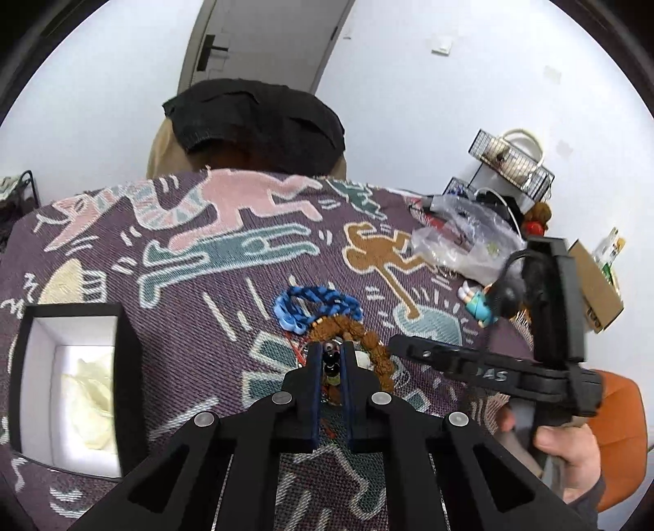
Q1. At what distance from the camera does point (406, 383) appear?
A1. Approx. 0.230 meters

Q2. i need the depth for point (133, 413)
A2. Approx. 0.110 meters

Q3. I'm trying to tell which is farther from the camera, point (289, 76) or point (351, 380).
A3. Point (289, 76)

Q4. Measure how far point (289, 76) and point (272, 375) are from each other.
A4. Approx. 1.697 meters

Q5. How far is point (351, 380) away from point (406, 383)?
A5. Approx. 0.164 meters

